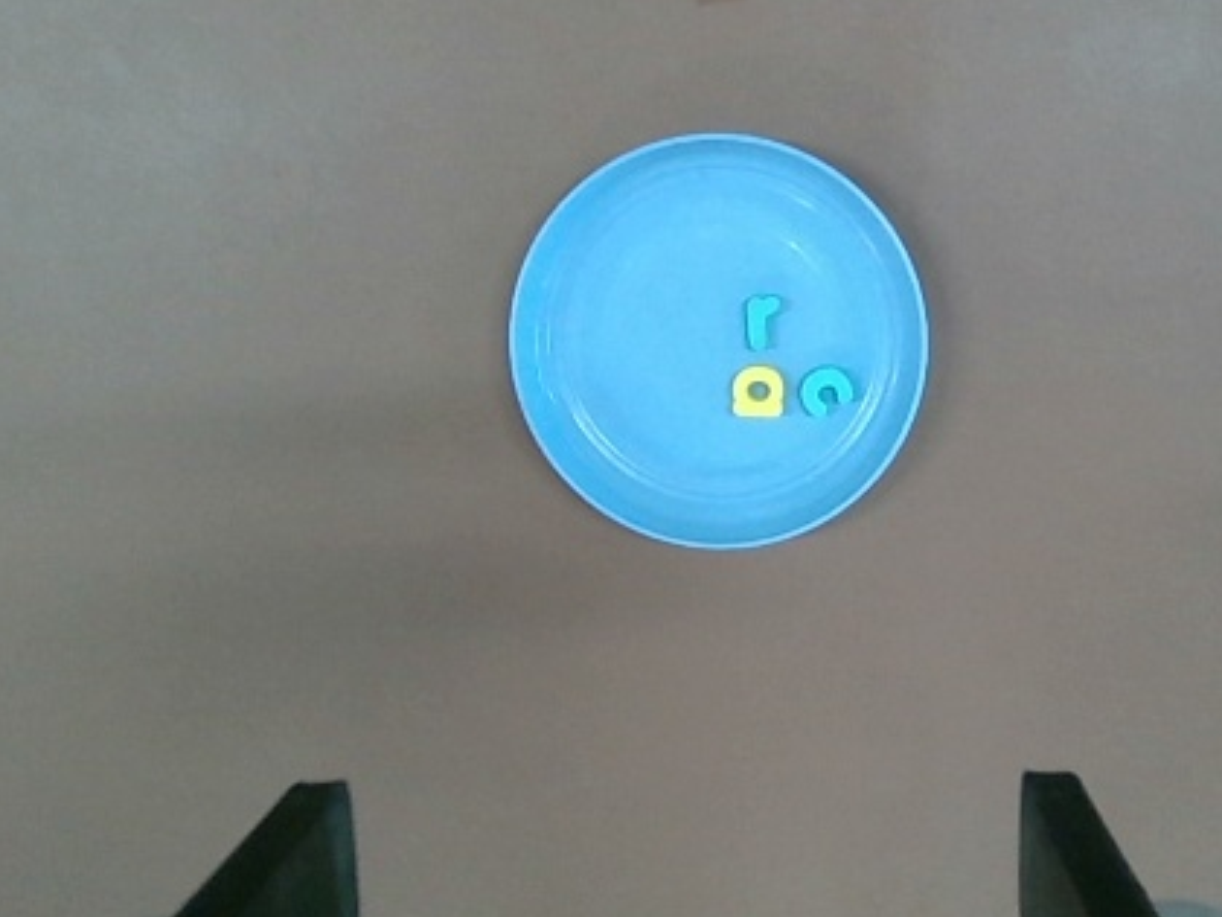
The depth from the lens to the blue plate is fifty-five centimetres.
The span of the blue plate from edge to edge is twenty centimetres.
